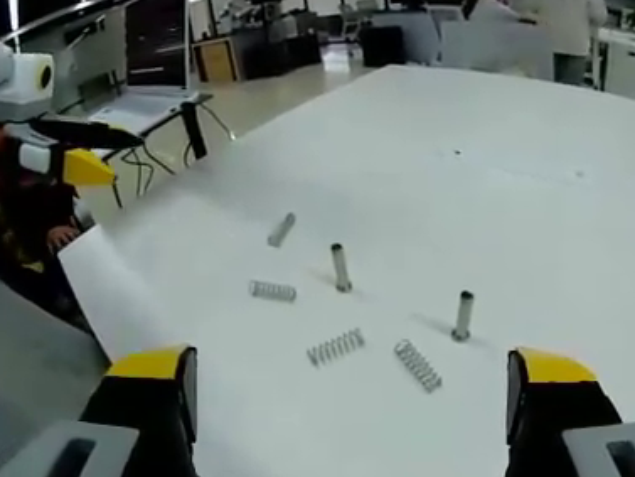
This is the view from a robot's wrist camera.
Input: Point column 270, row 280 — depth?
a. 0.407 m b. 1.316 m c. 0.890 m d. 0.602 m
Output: a
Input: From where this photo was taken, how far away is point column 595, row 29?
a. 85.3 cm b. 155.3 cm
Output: b
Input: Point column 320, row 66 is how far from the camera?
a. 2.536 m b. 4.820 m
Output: b
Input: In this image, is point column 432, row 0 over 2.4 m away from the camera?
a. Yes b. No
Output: a
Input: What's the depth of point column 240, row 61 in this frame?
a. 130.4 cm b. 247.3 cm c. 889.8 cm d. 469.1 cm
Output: d
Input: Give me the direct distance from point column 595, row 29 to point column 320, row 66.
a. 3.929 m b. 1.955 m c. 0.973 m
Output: a
